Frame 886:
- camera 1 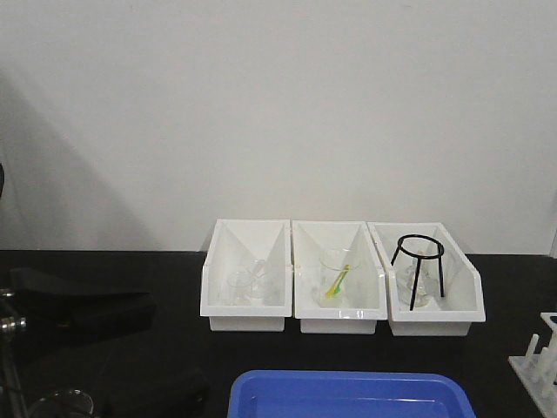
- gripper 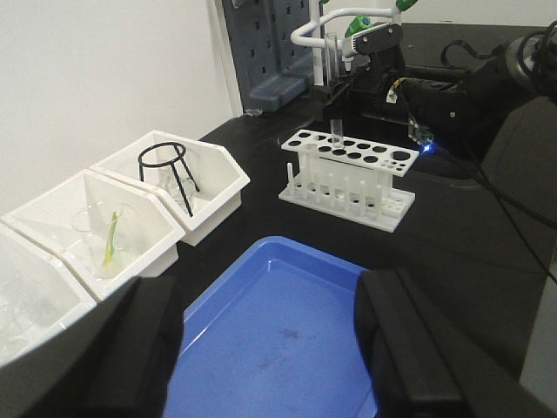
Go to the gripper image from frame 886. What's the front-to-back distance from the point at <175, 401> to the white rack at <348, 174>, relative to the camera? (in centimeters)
20.4 cm.
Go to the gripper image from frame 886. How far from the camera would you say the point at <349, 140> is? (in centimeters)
73.5 cm.
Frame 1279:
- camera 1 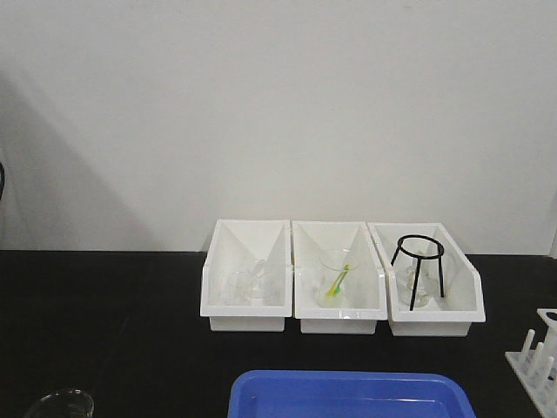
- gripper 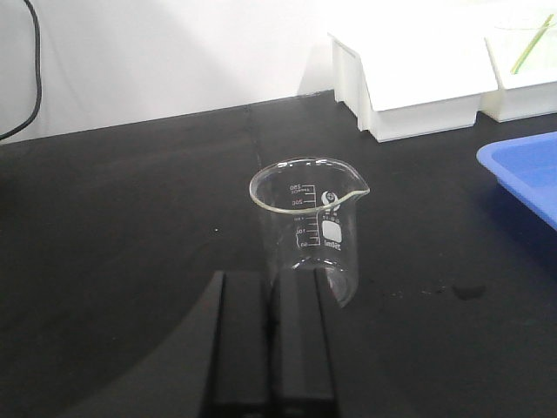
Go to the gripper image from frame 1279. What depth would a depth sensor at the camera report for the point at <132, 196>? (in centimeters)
52.3 cm.
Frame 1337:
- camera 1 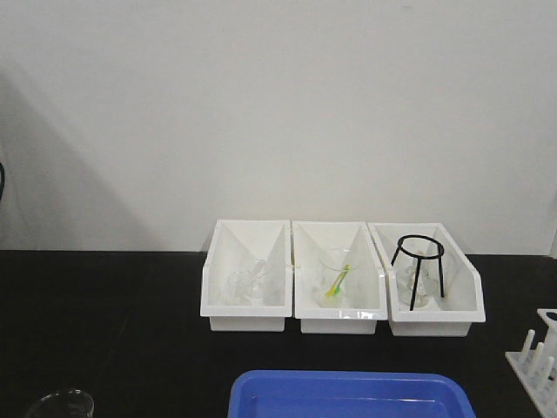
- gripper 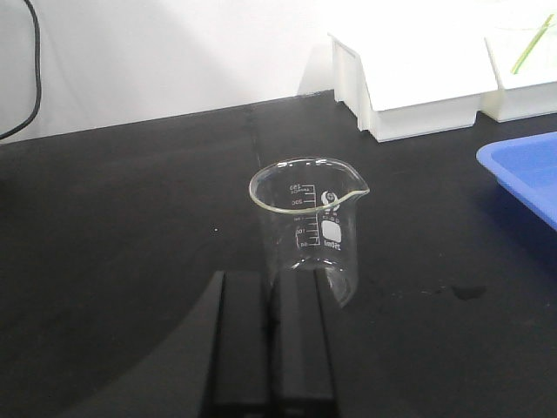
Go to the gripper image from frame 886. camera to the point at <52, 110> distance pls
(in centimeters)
73.4 cm.
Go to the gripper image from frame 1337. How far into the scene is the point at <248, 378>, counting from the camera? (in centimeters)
7.6 cm.
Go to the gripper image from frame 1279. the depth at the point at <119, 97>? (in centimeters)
74.7 cm.
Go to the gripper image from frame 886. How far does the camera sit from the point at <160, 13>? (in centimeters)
86.3 cm.
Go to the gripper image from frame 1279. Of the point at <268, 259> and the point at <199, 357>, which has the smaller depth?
The point at <199, 357>.
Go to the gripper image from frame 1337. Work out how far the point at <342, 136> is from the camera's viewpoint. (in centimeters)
59.6 cm.
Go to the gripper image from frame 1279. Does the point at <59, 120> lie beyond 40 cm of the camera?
Yes.
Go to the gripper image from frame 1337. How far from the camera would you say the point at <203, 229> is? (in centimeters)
44.0 cm.
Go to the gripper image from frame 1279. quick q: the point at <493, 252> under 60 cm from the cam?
Yes.
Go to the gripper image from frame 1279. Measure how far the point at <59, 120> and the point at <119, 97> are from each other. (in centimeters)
11.3 cm.
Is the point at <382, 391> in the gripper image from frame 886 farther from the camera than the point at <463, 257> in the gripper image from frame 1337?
No.
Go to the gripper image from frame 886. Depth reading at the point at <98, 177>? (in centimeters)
71.4 cm.
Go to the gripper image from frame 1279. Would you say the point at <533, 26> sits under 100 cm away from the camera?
Yes.
